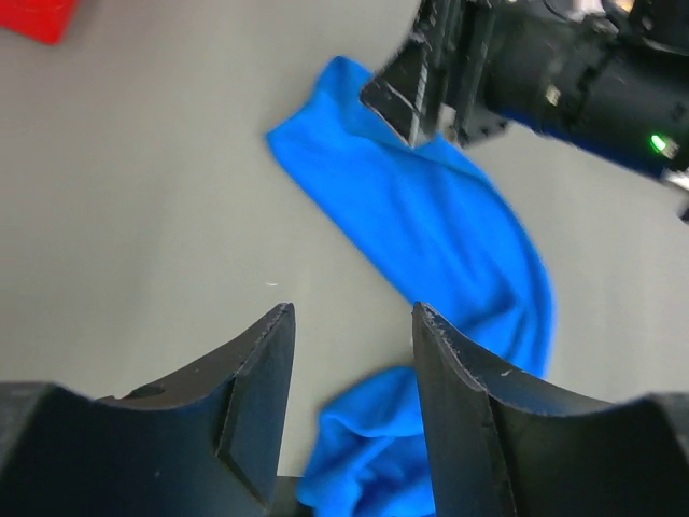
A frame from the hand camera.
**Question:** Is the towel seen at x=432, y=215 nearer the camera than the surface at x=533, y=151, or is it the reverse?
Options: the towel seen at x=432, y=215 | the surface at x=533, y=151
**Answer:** the towel seen at x=432, y=215

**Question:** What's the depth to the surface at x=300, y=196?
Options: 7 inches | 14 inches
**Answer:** 14 inches

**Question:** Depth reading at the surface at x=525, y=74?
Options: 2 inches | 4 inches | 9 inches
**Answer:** 9 inches

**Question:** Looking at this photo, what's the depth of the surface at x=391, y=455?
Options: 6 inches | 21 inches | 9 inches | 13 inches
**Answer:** 13 inches

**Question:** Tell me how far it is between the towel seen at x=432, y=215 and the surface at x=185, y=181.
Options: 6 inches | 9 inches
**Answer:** 9 inches

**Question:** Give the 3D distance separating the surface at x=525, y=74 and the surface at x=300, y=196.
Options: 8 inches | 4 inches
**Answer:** 8 inches

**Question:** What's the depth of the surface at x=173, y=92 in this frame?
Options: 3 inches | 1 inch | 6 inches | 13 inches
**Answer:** 13 inches

